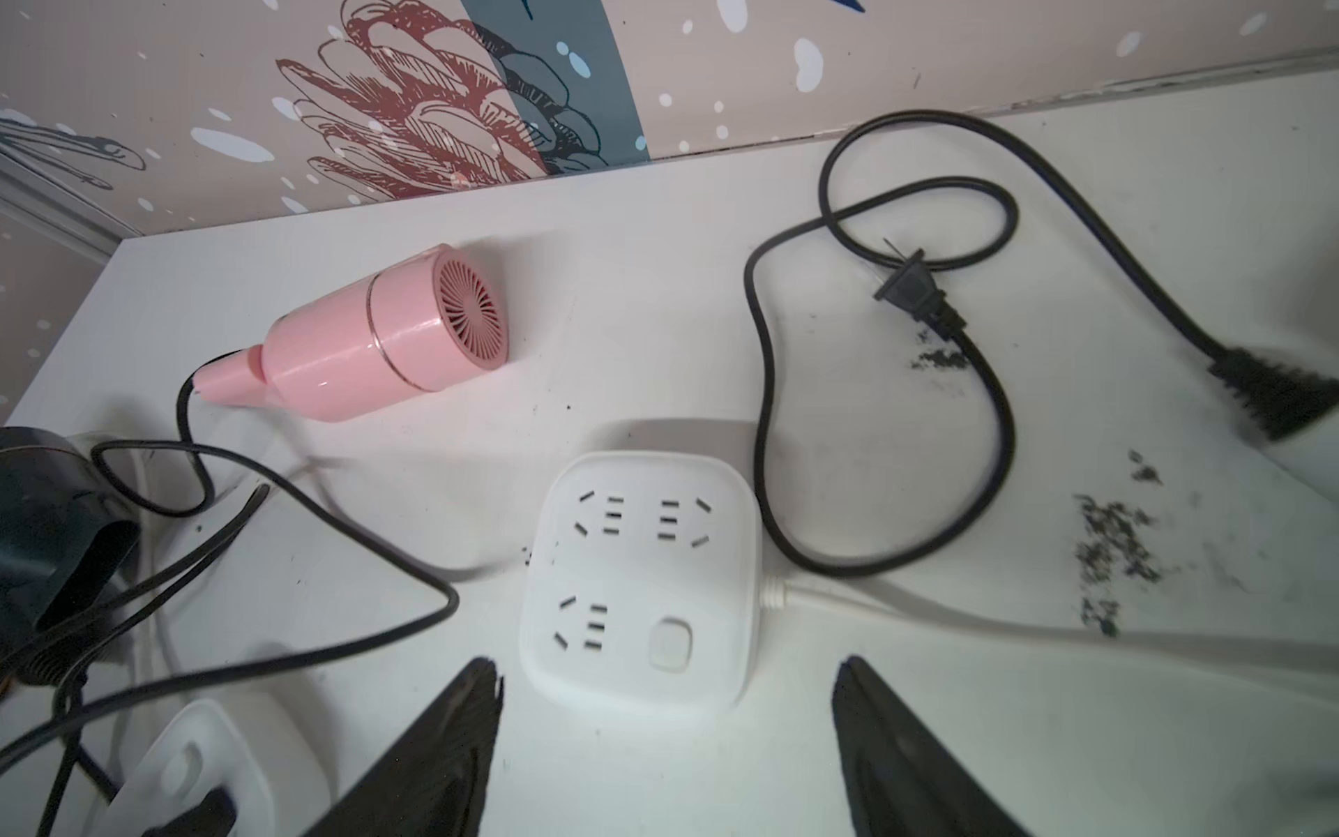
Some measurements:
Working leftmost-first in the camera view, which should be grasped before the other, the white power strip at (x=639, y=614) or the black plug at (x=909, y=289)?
The white power strip
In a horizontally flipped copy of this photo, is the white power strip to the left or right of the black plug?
Right
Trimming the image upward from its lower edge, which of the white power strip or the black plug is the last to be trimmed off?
The black plug
